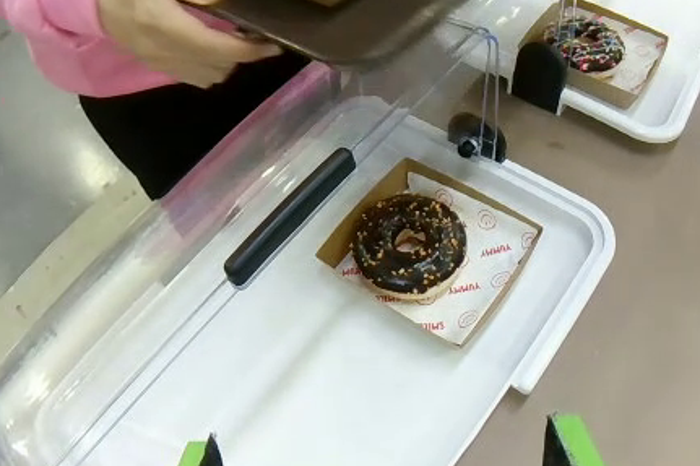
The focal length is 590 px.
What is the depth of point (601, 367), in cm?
43.8
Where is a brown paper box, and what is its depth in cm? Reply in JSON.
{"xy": [593, 86], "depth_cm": 56.2}
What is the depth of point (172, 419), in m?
0.444
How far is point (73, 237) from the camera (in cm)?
174.4
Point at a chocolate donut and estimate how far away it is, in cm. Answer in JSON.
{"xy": [410, 237], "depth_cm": 48.2}
